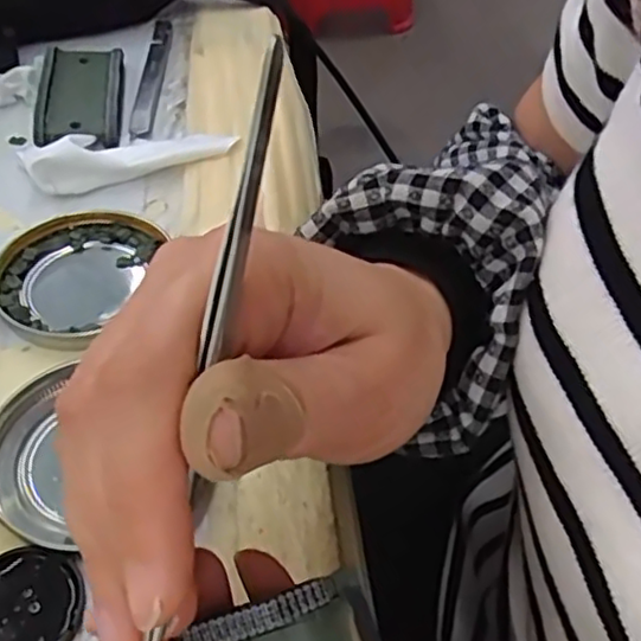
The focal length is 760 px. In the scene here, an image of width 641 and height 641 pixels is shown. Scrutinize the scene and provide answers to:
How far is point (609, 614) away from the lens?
0.191m

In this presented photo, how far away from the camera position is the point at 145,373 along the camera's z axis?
0.445 feet

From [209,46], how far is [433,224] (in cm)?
28.7

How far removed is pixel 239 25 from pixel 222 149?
0.514 feet

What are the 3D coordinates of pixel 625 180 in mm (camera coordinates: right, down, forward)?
(79, -37, 209)

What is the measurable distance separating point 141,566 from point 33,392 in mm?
161

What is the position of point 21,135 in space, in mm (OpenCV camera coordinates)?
(-166, -103, 408)

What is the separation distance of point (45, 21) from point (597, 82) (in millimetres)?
346

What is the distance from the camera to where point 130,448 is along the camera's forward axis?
0.133 meters

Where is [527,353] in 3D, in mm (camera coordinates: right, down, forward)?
(58, 9, 225)

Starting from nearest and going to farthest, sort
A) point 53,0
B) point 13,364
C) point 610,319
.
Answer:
1. point 610,319
2. point 13,364
3. point 53,0

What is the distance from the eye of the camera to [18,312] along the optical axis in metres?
0.310

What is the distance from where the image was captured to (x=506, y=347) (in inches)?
9.17

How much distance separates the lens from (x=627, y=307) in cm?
20.0

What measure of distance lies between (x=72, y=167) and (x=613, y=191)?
0.831 ft

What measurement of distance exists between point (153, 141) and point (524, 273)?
0.792 ft

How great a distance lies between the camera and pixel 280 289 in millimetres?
163

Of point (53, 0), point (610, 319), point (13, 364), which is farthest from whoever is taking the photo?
point (53, 0)

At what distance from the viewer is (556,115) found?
320 millimetres

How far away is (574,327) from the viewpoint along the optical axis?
21.1cm

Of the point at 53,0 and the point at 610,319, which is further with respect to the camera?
the point at 53,0

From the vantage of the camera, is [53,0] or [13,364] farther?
[53,0]
